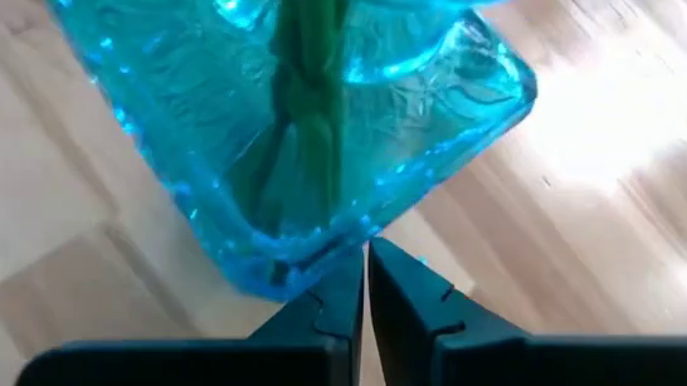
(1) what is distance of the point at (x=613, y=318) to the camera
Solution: About 182 mm.
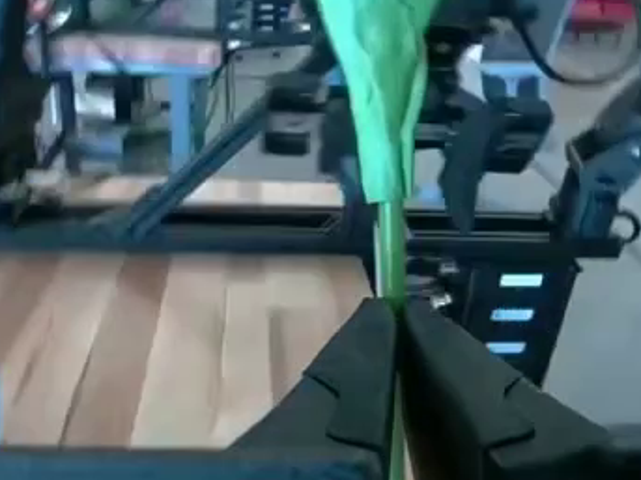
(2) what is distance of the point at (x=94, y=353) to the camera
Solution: About 451 mm.
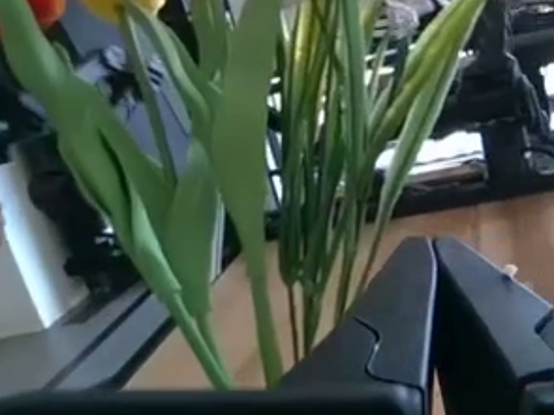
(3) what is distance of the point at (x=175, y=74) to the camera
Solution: About 216 mm.
